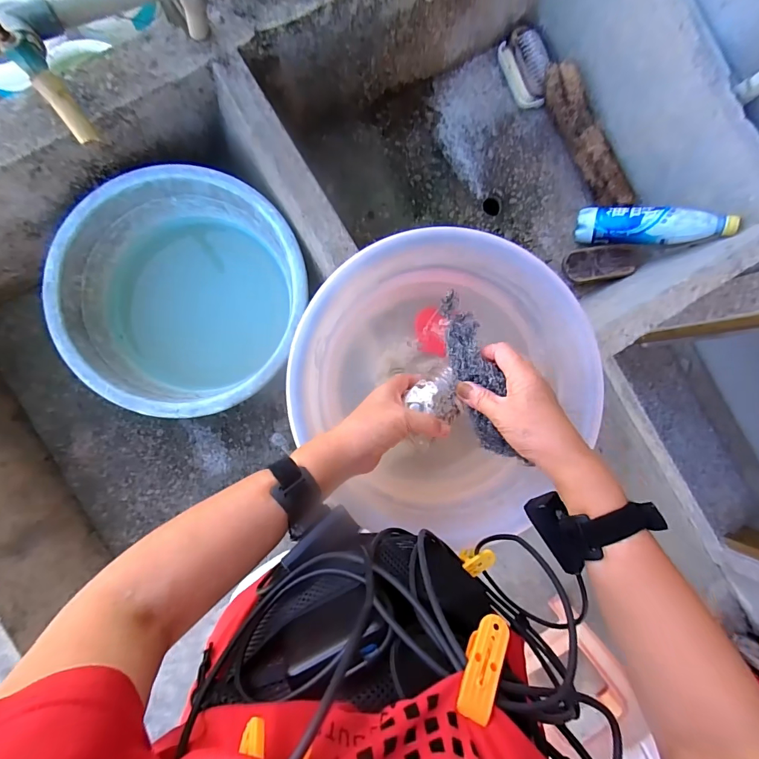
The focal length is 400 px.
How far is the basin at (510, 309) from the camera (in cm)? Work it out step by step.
Edge pixels: (457, 227), (457, 551)
True size parallel to the image plane ~ 39.6 cm
Size in pixels = 551 - 227 = 324 px
Distance = focal length * true size / size in pixels = 400 * 39.6 / 324 = 48.9 cm
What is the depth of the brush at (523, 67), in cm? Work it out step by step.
Edge pixels: (512, 31), (543, 104)
True size parallel to the image plane ~ 14.7 cm
Size in pixels = sqrt((543 - 512)**2 + (104 - 31)**2) = 79 px
Distance = focal length * true size / size in pixels = 400 * 14.7 / 79 = 74.4 cm
